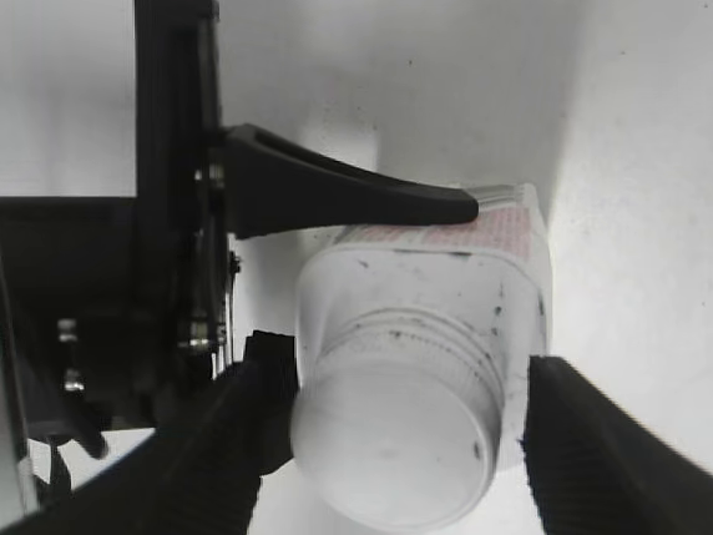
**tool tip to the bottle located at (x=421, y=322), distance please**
The gap between the jaw tips and the bottle located at (x=421, y=322) is about 0.7 inches.

